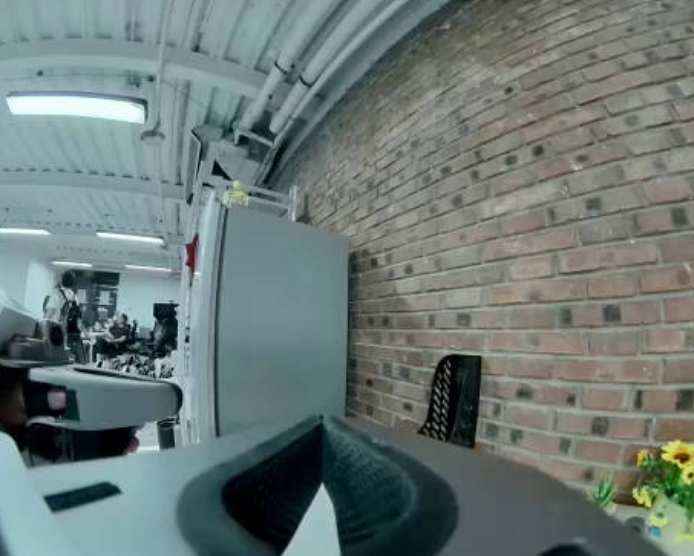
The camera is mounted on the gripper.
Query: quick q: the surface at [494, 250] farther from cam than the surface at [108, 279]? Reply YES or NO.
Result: NO.
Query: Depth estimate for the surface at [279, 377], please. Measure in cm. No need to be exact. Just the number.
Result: 68
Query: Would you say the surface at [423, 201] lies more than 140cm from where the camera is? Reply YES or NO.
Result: NO.
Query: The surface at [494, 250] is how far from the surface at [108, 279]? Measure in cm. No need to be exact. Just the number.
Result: 492
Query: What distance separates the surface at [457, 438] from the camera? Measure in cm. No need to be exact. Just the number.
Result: 53
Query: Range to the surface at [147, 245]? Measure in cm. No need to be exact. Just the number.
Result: 290
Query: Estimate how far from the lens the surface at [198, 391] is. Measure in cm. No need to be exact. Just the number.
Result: 51
